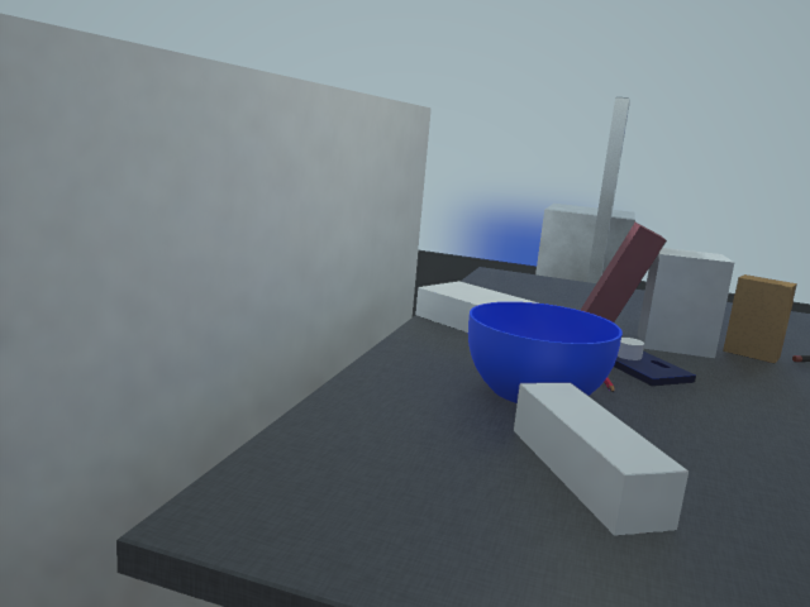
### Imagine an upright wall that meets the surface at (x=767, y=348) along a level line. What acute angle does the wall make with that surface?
about 0 deg

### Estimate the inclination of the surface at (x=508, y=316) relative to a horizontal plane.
about 86 deg

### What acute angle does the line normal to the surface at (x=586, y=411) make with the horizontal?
about 90 deg

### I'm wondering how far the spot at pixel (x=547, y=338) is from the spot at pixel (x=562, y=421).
about 28.9 cm

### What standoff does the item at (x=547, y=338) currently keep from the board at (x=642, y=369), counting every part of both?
about 9.2 cm

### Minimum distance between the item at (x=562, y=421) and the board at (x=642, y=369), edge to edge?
about 21.9 cm

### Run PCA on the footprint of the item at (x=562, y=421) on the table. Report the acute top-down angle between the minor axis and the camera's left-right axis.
about 17 deg

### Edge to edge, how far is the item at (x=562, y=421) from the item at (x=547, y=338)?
about 2.2 cm

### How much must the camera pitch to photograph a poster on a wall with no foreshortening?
about 14 deg

